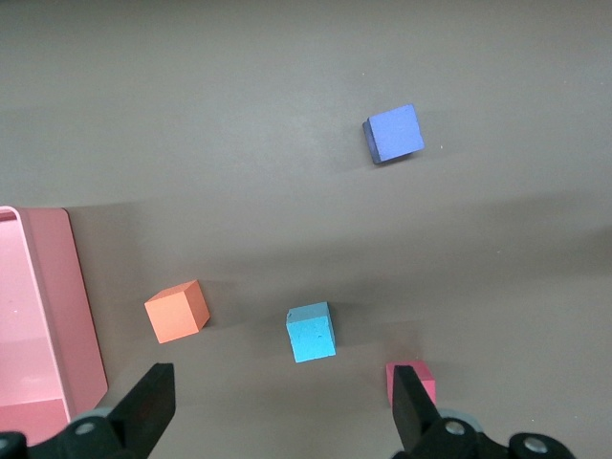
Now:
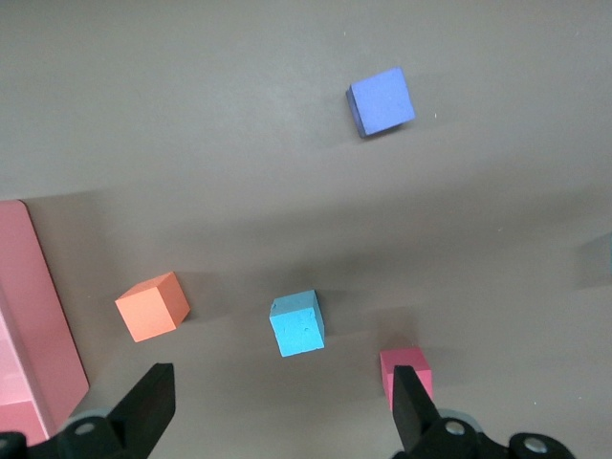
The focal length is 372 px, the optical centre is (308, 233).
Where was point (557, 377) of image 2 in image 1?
[553, 394]
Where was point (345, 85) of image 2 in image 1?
[362, 118]
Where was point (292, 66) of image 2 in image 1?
[315, 99]
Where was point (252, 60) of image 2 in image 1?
[281, 93]
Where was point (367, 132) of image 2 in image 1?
[382, 159]
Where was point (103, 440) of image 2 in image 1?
on the gripper
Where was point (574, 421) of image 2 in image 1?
[571, 439]
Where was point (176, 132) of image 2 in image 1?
[209, 153]
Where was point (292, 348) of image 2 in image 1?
[305, 354]
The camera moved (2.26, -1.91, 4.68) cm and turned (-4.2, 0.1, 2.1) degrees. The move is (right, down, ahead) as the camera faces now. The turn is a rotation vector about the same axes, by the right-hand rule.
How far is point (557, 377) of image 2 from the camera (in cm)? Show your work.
Match in image 1: (553, 394)
Lens distortion: small
Without the rotation = (553, 394) rotated by (4.2, -0.1, -2.1) degrees = (550, 354)
Shift in y = 354 - 377 = -23 px
Pixels from centre = 354 - 233 = 121 px
Depth = (focal length * move down - pixels from centre * move ahead) / shift = (372 * (-1.91) - 121 * 4.68) / (-23) = (-710.52 - 566.28) / (-23) = -1276.8 / (-23) = 55.5 cm
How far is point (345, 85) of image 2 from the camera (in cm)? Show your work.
Match in image 1: (362, 118)
Lens distortion: small
Without the rotation = (362, 118) rotated by (4.2, -0.1, -2.1) degrees = (358, 85)
Shift in x = 358 - 345 = 13 px
Pixels from centre = 358 - 308 = 50 px
Depth = (focal length * move right - pixels from centre * move ahead) / shift = (372 * 2.26 - 50 * 4.68) / 13 = (840.72 - 234) / 13 = 606.72 / 13 = 46.7 cm
